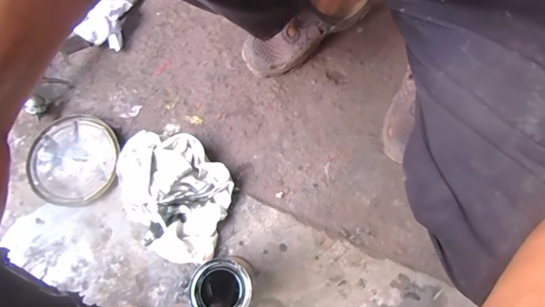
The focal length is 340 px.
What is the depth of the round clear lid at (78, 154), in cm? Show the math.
Endpoints: (26, 160), (117, 160)
True size ≈ 15.5 cm
Size in the image = 117 − 26 = 91 px
Depth = focal length × true size ÷ size in the image = 340 × 15.5 ÷ 91 = 57.9 cm
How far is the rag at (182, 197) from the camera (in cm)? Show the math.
Endpoints: (179, 132), (179, 264)
True size ≈ 21.0 cm
Size in the image = 264 − 132 = 132 px
Depth = focal length × true size ÷ size in the image = 340 × 21.0 ÷ 132 = 54.1 cm
